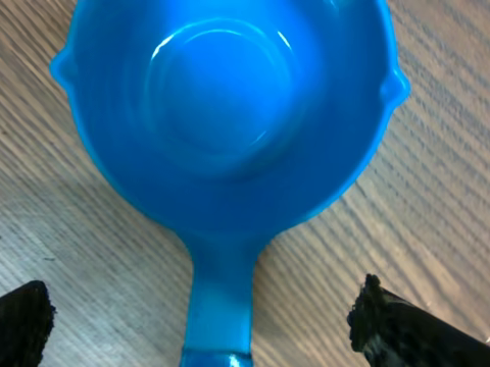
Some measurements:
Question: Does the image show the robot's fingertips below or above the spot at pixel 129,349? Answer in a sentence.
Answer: In the image, the robot's fingertips are above the spot at pixel 129,349.

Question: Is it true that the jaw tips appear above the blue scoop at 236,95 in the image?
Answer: No.

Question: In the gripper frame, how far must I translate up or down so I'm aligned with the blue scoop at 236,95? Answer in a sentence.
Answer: The blue scoop at 236,95 is 46 millimetres up.

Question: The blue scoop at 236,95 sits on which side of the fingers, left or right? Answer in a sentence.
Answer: I'm going with right.

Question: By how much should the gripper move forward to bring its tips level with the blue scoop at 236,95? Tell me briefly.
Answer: Still 64 millimetres.

